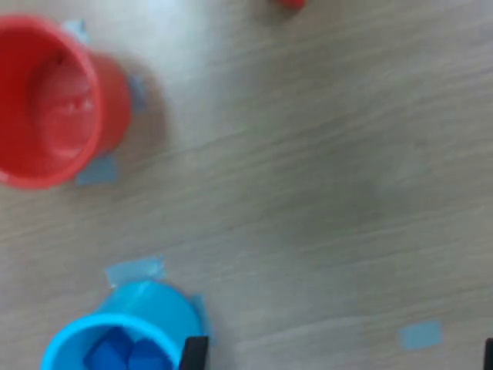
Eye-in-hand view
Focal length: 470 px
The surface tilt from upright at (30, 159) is 1 deg.
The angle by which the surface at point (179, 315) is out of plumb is 5 deg.
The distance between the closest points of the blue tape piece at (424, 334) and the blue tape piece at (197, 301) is 5.5 inches.
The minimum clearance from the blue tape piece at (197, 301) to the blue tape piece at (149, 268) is 1.0 inches.
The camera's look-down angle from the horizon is 77 deg.
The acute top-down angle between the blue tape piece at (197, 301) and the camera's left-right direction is 71 deg.
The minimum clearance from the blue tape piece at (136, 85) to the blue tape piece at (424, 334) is 9.8 inches.
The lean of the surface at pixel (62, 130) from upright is 89 deg.
